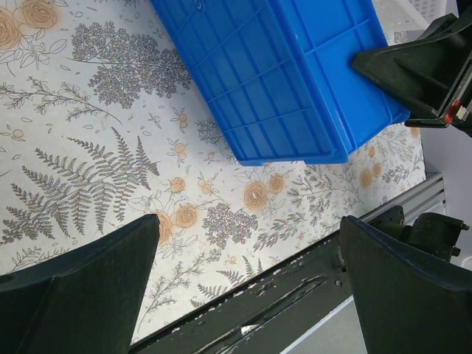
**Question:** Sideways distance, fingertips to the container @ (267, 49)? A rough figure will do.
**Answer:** 1 centimeter to the right, more or less.

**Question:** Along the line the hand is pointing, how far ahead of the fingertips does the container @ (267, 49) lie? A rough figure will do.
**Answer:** 15 centimeters in the pointing direction.

